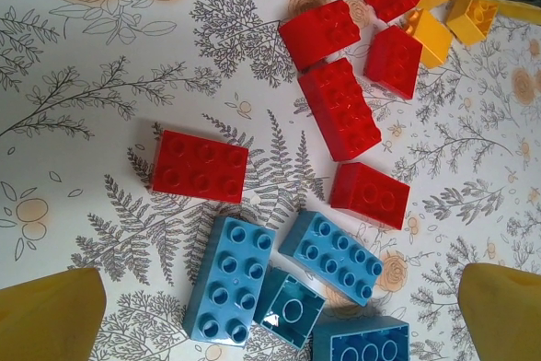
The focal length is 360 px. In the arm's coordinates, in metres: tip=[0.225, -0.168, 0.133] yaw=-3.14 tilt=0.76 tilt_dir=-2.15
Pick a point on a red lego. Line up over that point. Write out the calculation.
Red lego: at (196, 168)
Going straight down, the gripper lands at: (179, 245)
Gap right in the image ≈ 0.003 m
Gap up in the image ≈ 0.041 m
Image right, in the arm's axes = (cos(yaw), sin(yaw)) = (cos(-3.14), sin(-3.14)) = (-1.000, -0.002)
Image up, in the arm's axes = (-sin(yaw), cos(yaw)) = (0.002, -1.000)
Move = gap right × image right + gap up × image up = 0.003 × (-1.000, -0.002) + 0.041 × (0.002, -1.000) = (-0.003, -0.041) m
New position = tip + move = (0.225, -0.168) + (-0.003, -0.041) = (0.222, -0.209) m
Distance to move = √((-0.003)² + (-0.041)²) = 0.041 m
Already lined up (within 0.02 m)? 0.041 ≥ 0.02, so no
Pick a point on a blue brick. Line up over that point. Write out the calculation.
Blue brick: at (221, 307)
Going straight down, the gripper lands at: (179, 245)
Gap right in the image ≈ 0.019 m
Gap up in the image ≈ -0.031 m
Image right, in the arm's axes = (cos(yaw), sin(yaw)) = (cos(-3.14), sin(-3.14)) = (-1.000, -0.002)
Image up, in the arm's axes = (-sin(yaw), cos(yaw)) = (0.002, -1.000)
Move = gap right × image right + gap up × image up = 0.019 × (-1.000, -0.002) + (-0.031) × (0.002, -1.000) = (-0.019, 0.031) m
New position = tip + move = (0.225, -0.168) + (-0.019, 0.031) = (0.206, -0.137) m
Distance to move = √((-0.019)² + 0.031²) = 0.036 m
Already lined up (within 0.02 m)? 0.036 ≥ 0.02, so no
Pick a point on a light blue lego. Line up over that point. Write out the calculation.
Light blue lego: at (373, 343)
Going straight down, the gripper lands at: (179, 245)
Gap right in the image ≈ 0.117 m
Gap up in the image ≈ -0.064 m
Image right, in the arm's axes = (cos(yaw), sin(yaw)) = (cos(-3.14), sin(-3.14)) = (-1.000, -0.002)
Image up, in the arm's axes = (-sin(yaw), cos(yaw)) = (0.002, -1.000)
Move = gap right × image right + gap up × image up = 0.117 × (-1.000, -0.002) + (-0.064) × (0.002, -1.000) = (-0.117, 0.064) m
New position = tip + move = (0.225, -0.168) + (-0.117, 0.064) = (0.108, -0.104) m
Distance to move = √((-0.117)² + 0.064²) = 0.133 m
Already lined up (within 0.02 m)? 0.133 ≥ 0.02, so no
